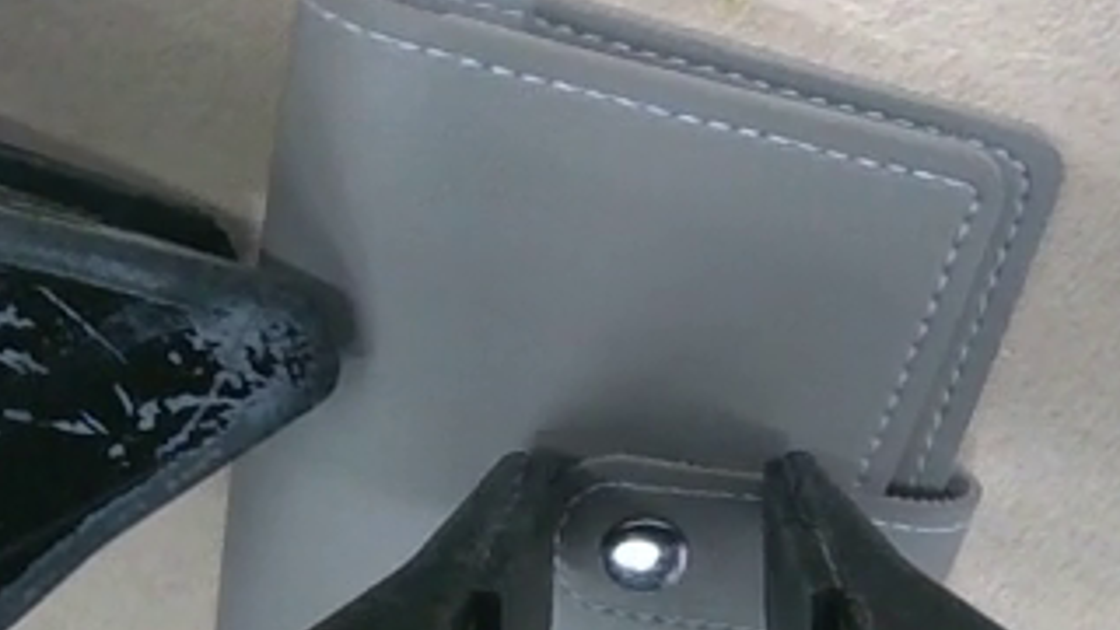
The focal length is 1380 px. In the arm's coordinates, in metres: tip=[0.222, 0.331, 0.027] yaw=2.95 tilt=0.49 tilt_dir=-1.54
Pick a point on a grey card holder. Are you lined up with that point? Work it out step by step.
Grey card holder: pixel (673, 257)
Where the gripper would land: (670, 442)
Offset right in the picture ≈ 0.001 m
Offset up in the picture ≈ 0.023 m
Picture right, in the arm's axes = (cos(yaw), sin(yaw)) = (cos(2.95), sin(2.95)) = (-0.982, 0.190)
Picture up, in the arm's axes = (-sin(yaw), cos(yaw)) = (-0.190, -0.982)
Move = offset right × picture right + offset up × picture up = 0.001 × (-0.982, 0.190) + 0.023 × (-0.190, -0.982) = (-0.005, -0.022) m
Target = tip + move = (0.222, 0.331) + (-0.005, -0.022) = (0.217, 0.309) m
Distance to move = √((-0.005)² + (-0.022)²) = 0.023 m
Lined up (within 0.02 m)? 0.023 ≥ 0.02, so no
